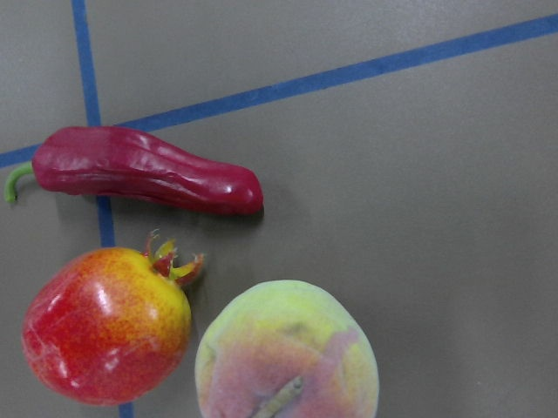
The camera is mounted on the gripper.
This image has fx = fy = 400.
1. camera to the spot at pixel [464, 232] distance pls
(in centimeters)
Roughly 21.4 centimeters.
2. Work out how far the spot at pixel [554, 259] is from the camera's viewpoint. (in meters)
0.204 meters, roughly.
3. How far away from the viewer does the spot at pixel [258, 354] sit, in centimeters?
Around 16.1 centimeters.
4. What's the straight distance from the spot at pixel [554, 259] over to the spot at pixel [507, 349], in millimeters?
Close to 52 millimeters.
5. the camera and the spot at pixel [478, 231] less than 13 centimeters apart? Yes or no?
No
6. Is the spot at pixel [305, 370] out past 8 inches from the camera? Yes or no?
No
